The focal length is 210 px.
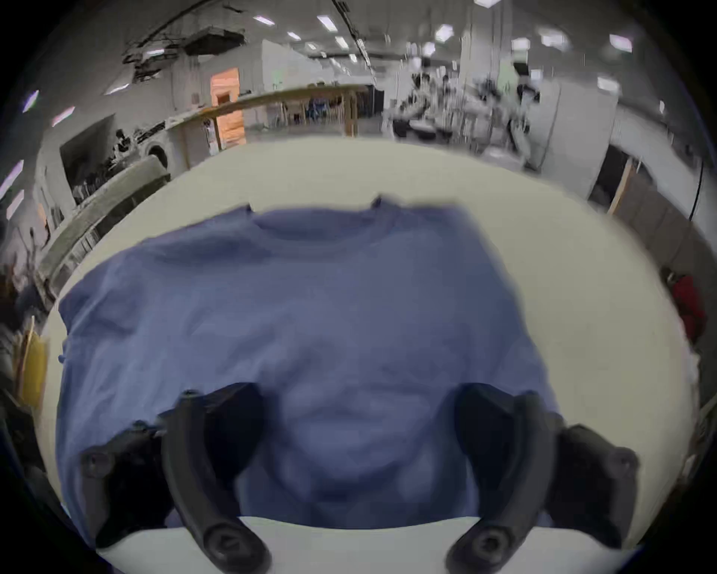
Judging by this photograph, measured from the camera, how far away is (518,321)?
15.6 cm

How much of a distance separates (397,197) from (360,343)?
8.86 inches

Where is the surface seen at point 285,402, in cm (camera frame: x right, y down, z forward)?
(-4.7, 7.4, 12.0)

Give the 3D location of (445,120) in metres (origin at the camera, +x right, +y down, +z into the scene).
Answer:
(1.786, -3.449, 3.234)

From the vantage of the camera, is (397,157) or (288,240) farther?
(397,157)

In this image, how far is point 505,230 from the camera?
241 millimetres

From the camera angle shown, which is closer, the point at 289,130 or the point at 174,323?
the point at 174,323

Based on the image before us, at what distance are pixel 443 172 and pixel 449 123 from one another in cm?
453.7

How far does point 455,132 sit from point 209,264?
4.837 metres

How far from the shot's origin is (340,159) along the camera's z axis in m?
0.436

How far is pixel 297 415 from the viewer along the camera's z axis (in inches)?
4.55

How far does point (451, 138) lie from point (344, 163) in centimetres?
454.0

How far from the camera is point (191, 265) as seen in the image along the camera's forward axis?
0.188 meters

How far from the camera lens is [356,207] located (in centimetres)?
25.9

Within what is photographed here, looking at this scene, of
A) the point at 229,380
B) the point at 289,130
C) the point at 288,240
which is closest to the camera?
the point at 229,380

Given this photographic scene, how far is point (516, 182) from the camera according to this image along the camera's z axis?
44.5cm

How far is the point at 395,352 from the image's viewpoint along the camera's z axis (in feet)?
0.462

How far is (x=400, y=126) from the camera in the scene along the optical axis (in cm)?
260.8

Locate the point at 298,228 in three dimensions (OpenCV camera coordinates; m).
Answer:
(-0.062, -0.061, 0.207)

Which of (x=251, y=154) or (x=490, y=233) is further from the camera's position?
(x=251, y=154)

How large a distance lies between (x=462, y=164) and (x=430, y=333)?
21.64 inches

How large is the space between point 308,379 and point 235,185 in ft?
1.319

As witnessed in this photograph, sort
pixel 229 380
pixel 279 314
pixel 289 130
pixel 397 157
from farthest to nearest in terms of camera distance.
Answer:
pixel 289 130, pixel 397 157, pixel 279 314, pixel 229 380
